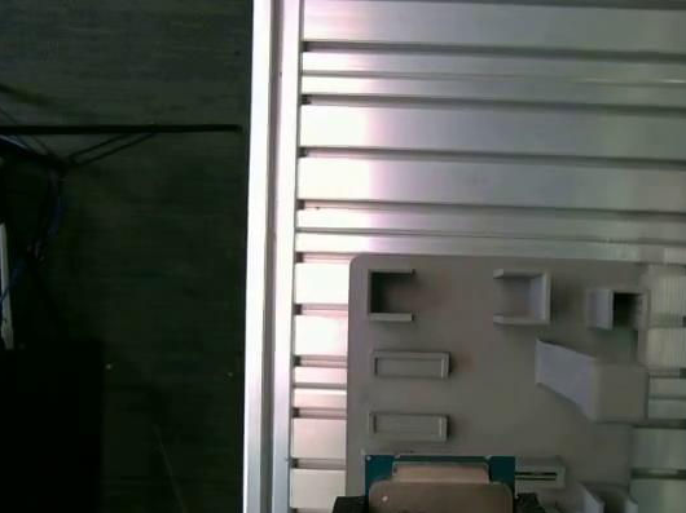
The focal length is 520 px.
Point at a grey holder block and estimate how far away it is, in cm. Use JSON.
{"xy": [610, 390], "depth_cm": 24.7}
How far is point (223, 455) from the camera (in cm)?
125.5
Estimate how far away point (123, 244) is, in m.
1.249
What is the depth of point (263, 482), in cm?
39.8
